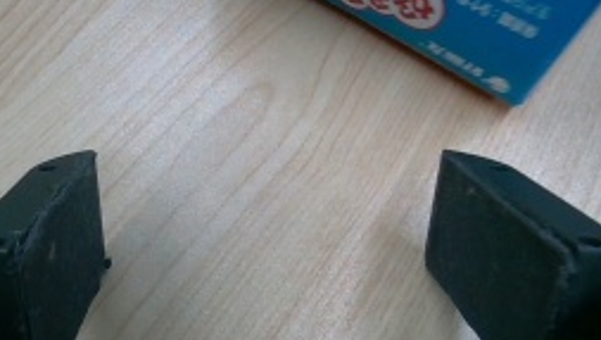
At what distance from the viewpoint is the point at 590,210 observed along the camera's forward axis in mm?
119

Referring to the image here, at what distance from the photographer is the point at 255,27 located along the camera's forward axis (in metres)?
0.134

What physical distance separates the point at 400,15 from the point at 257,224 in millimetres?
60

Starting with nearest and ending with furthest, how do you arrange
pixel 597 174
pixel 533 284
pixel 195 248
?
1. pixel 533 284
2. pixel 195 248
3. pixel 597 174

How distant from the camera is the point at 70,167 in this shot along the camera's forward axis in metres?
0.080

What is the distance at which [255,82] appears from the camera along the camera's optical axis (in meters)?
0.126

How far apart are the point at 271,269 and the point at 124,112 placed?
5.0cm

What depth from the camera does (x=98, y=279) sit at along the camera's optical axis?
9.3 cm

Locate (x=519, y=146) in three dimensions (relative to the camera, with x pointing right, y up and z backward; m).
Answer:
(0.049, 0.005, -0.125)

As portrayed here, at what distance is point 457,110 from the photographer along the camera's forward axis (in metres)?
0.128

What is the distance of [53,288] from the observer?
0.069 metres

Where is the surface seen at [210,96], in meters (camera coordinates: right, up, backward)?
(-0.022, 0.017, -0.122)

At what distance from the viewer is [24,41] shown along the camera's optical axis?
123 millimetres

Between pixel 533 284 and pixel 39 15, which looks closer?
pixel 533 284

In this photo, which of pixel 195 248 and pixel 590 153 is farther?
pixel 590 153

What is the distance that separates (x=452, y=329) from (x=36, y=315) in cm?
7.6

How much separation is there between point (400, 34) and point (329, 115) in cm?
2.7

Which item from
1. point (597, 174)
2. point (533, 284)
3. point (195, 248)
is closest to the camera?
point (533, 284)

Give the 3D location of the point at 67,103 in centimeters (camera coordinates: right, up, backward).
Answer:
(-5.5, 1.6, -11.6)

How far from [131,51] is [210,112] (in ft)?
0.089

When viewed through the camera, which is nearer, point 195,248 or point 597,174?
point 195,248

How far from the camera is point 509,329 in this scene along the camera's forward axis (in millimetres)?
73

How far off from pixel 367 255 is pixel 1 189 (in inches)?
3.11
